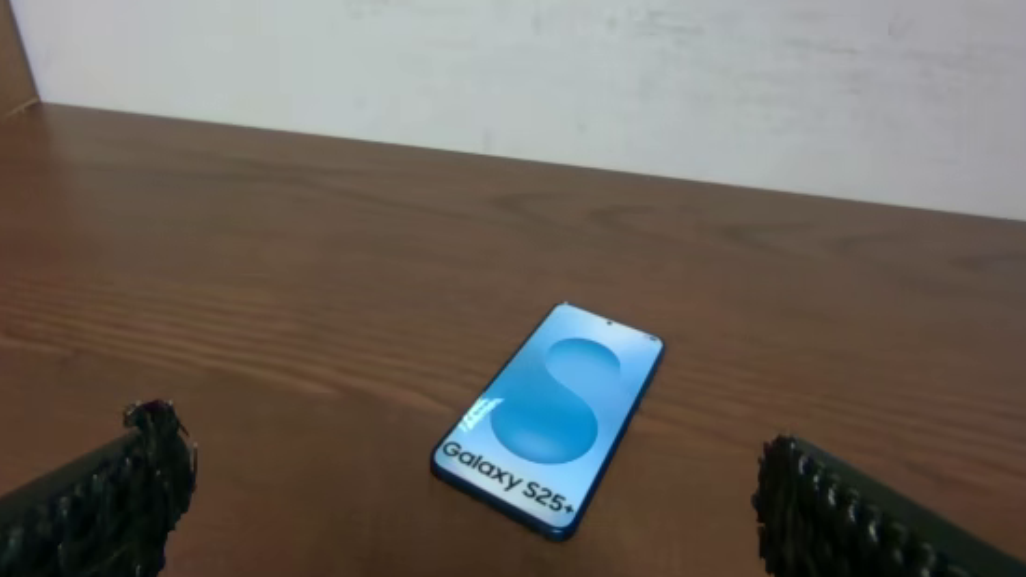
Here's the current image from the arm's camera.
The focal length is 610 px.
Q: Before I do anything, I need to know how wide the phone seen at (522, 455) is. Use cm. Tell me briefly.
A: The width across the phone seen at (522, 455) works out to 7.3 centimetres.
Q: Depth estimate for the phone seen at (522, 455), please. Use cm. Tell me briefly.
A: The distance from the camera to the phone seen at (522, 455) is 29.1 centimetres.
